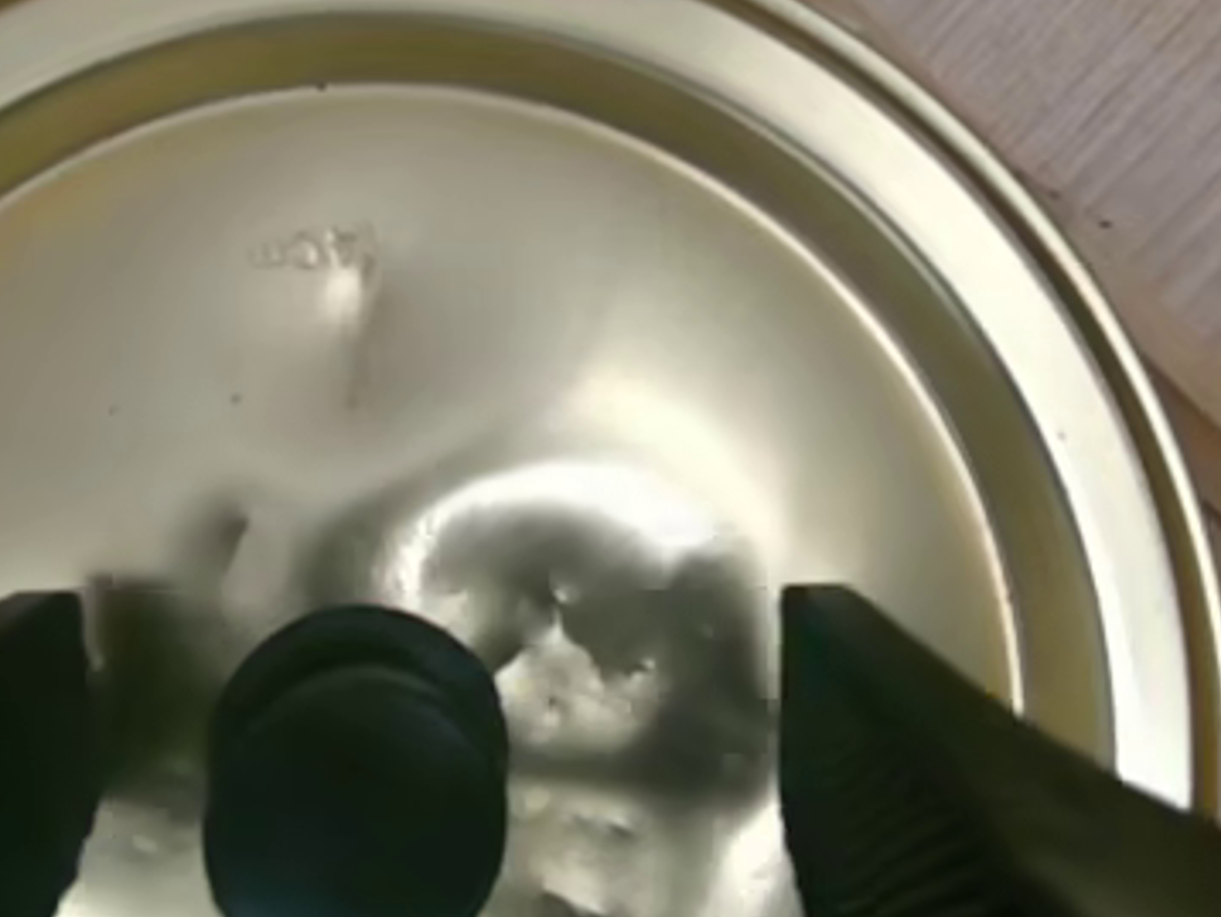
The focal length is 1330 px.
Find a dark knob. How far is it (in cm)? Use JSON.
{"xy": [356, 758], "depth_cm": 10.1}
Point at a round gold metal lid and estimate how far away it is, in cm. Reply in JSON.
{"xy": [243, 267], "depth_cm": 13.4}
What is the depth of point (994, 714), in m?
0.089
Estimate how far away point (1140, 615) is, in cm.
13.5
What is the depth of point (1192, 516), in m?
0.135
